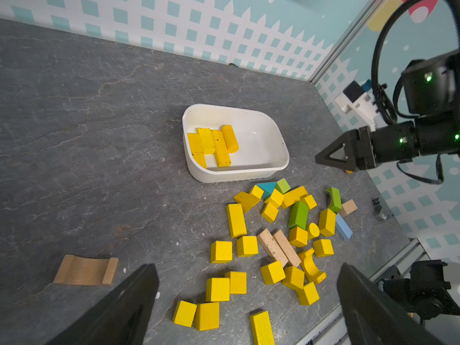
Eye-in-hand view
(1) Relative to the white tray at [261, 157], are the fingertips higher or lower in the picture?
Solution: lower
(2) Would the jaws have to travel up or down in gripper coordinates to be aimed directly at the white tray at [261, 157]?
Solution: down
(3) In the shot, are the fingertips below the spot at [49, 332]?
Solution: no
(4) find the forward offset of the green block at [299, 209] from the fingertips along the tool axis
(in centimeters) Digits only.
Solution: 30
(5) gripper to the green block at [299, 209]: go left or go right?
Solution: right
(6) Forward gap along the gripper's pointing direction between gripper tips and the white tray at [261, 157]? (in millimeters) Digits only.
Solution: 410
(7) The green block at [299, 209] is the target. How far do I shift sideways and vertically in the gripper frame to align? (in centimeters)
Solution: right: 13; down: 20
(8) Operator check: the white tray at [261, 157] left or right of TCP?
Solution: right
